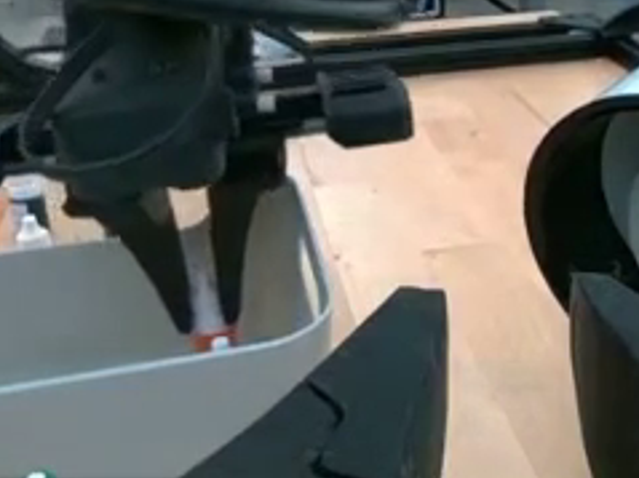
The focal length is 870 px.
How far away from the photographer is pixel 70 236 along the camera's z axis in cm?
51.5

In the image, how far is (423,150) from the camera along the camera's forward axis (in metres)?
0.601

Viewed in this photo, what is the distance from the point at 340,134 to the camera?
0.325m

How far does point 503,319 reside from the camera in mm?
420

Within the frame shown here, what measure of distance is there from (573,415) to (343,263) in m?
0.162

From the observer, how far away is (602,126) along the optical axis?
265 millimetres

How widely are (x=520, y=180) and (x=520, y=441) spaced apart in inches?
9.34

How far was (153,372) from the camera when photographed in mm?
279

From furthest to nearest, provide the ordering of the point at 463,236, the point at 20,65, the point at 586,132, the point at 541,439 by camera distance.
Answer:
the point at 20,65
the point at 463,236
the point at 541,439
the point at 586,132

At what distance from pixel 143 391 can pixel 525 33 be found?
563 mm

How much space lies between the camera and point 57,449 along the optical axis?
0.284 m

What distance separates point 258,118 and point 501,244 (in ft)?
0.678

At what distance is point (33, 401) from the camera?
0.904 ft

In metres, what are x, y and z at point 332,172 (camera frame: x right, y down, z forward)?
(0.010, -0.045, 0.579)

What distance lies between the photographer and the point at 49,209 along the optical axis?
0.531 metres

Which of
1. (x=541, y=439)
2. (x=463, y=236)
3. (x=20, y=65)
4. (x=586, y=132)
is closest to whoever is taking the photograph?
(x=586, y=132)

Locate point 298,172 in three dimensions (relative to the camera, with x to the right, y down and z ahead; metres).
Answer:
(-0.013, -0.046, 0.583)

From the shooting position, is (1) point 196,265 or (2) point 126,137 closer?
(2) point 126,137

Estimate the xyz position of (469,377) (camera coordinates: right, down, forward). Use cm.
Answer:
(6.7, 6.1, 38.3)

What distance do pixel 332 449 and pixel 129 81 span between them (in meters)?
0.215

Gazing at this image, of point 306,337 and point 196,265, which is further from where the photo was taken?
point 196,265

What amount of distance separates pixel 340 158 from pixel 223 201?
0.267 metres

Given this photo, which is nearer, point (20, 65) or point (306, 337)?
point (306, 337)
